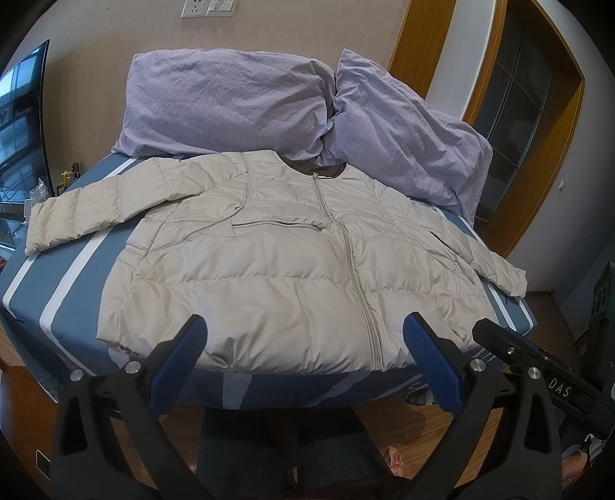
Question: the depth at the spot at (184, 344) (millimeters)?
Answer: Roughly 89 mm.

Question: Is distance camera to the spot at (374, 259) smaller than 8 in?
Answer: No.

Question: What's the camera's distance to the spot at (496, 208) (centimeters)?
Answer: Roughly 138.7 cm.

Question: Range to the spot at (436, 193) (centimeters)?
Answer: Roughly 69.7 cm.

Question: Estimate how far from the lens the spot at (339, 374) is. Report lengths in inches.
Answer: Roughly 9.1 in.

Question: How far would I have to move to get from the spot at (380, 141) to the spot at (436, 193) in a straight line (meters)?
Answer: Roughly 0.270 m.

